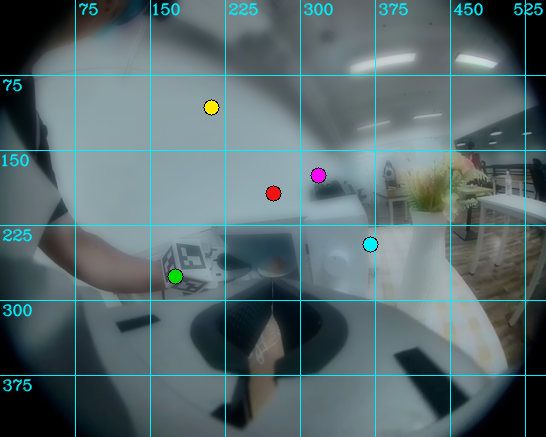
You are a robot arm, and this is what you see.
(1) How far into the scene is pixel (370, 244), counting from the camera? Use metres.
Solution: ~0.51 meters.
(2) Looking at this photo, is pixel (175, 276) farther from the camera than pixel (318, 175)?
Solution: No.
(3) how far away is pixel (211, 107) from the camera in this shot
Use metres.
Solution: ~0.79 meters.
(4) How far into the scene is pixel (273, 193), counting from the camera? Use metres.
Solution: ~1.35 meters.
